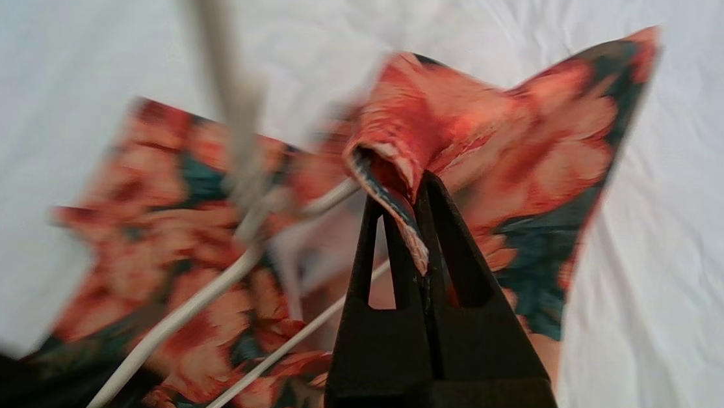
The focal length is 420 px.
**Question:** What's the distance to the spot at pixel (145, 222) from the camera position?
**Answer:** 42.6 cm

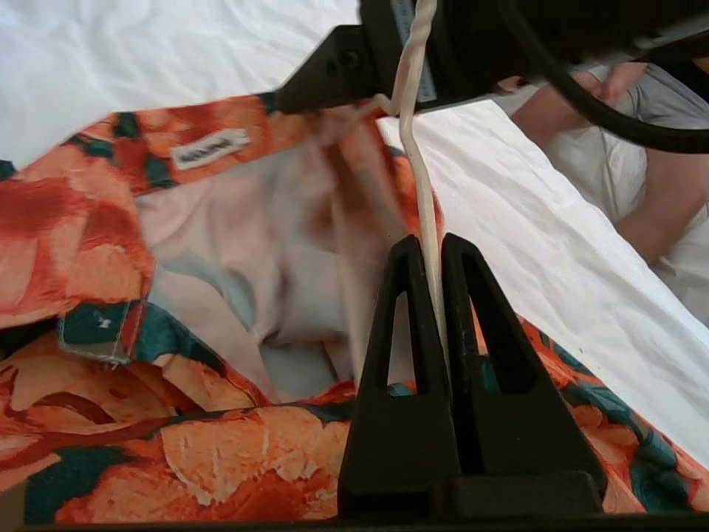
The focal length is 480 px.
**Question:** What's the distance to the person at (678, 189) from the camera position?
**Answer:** 101.5 cm

